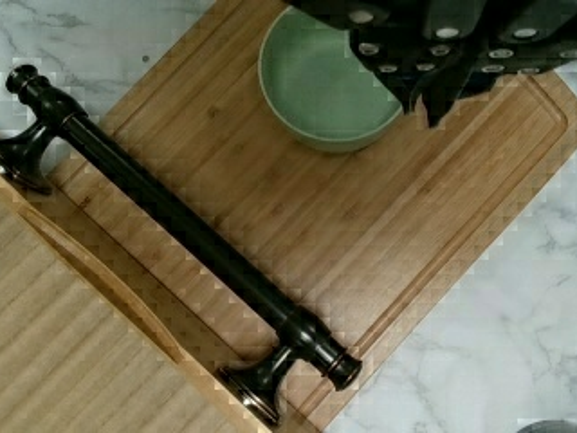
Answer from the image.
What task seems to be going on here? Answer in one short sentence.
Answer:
The gripper seems to be reaching to pick up or move the bowl.
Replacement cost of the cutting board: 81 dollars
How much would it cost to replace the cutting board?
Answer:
81 dollars
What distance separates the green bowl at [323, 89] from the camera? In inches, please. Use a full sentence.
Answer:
The image puts the green bowl at [323, 89] at a depth of 17.4 in.
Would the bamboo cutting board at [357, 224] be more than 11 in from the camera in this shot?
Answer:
Yes.
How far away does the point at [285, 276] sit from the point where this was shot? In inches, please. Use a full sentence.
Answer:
Relative to the camera, the point at [285, 276] sits at a depth of 16.9 in.
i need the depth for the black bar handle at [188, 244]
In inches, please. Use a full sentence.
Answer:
The black bar handle at [188, 244] is at a depth of 14.5 in.
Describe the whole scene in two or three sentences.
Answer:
A wooden board lies on a pale, marble-patterned surface with a round bowl near its top edge, partly under a dark gripper. A dark metal bar handle crosses the left side, next to a light wooden piece in the lower left corner.
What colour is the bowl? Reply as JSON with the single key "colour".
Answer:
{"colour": "green"}
